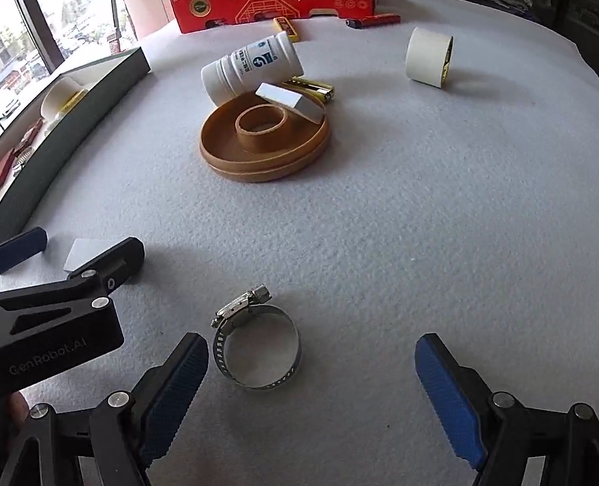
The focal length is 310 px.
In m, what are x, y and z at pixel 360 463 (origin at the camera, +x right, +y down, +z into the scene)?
(0.023, 0.086, 0.095)

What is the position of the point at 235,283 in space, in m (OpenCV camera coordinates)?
(-0.030, 0.019, 0.143)

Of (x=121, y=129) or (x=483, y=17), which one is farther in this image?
(x=483, y=17)

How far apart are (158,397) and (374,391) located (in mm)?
81

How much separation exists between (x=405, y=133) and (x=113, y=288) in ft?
0.632

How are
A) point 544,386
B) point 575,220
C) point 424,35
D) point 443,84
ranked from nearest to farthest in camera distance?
point 544,386, point 575,220, point 424,35, point 443,84

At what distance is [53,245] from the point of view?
17.5cm

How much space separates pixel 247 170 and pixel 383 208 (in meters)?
0.077

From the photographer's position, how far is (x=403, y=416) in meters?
0.103

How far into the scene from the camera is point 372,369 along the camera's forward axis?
11.5 centimetres

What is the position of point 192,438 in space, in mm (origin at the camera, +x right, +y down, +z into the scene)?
(-46, 83, 106)

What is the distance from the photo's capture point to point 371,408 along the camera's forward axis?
10.7 centimetres

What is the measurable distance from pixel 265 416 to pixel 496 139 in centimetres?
22.1

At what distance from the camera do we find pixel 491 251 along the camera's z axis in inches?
5.34

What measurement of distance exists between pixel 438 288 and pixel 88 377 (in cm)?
18.3

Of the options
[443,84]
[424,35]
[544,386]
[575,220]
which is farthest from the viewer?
[443,84]

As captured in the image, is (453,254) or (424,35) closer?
(453,254)

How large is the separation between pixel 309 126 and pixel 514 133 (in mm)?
156

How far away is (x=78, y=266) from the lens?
0.160m

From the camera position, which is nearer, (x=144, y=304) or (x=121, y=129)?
(x=144, y=304)

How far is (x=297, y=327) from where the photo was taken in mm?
128

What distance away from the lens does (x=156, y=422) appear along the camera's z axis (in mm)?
68

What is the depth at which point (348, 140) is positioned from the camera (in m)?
0.186
